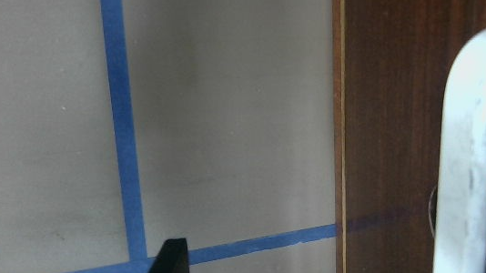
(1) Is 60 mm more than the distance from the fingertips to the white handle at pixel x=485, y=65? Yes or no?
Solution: No
